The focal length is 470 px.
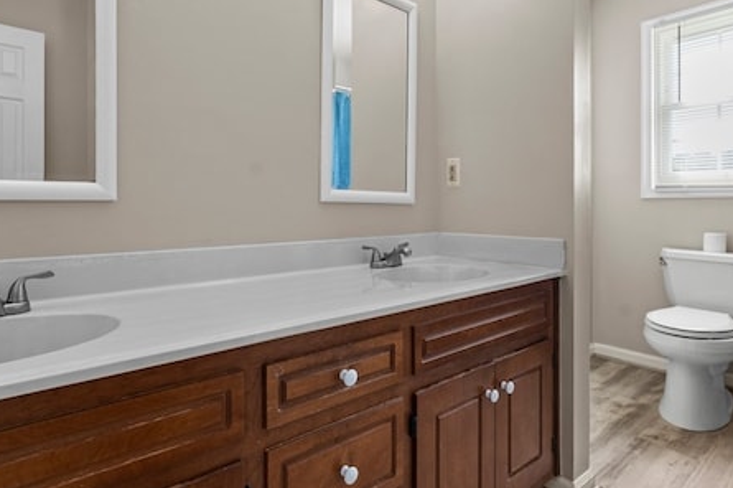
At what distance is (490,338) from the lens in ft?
4.75

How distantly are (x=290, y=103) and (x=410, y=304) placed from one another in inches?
32.2

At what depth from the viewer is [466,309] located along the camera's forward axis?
135 cm

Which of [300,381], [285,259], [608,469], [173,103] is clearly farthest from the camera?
[608,469]

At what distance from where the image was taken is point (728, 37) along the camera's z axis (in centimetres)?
264

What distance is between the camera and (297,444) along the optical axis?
97 cm

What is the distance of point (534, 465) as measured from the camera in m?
1.67

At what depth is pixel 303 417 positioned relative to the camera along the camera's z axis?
0.98m

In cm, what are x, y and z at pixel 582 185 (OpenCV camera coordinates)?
(78, -22, 176)

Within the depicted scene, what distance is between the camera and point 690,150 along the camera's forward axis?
2.80m

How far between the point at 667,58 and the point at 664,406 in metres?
1.97

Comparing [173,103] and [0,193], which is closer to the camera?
[0,193]

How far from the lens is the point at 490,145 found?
194 cm

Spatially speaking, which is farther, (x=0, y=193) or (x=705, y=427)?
(x=705, y=427)

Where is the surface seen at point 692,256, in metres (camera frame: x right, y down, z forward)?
(1.75, 0.06, 2.64)

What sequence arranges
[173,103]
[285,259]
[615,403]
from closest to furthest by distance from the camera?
[173,103] < [285,259] < [615,403]

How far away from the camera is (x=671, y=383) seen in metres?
2.43

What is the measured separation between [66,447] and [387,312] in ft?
2.18

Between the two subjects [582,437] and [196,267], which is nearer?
[196,267]

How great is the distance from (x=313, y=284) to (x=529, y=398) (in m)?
0.83

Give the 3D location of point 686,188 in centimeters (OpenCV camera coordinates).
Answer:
(182, -32, 279)

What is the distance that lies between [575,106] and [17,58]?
1.70 m

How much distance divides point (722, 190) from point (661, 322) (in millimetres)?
889
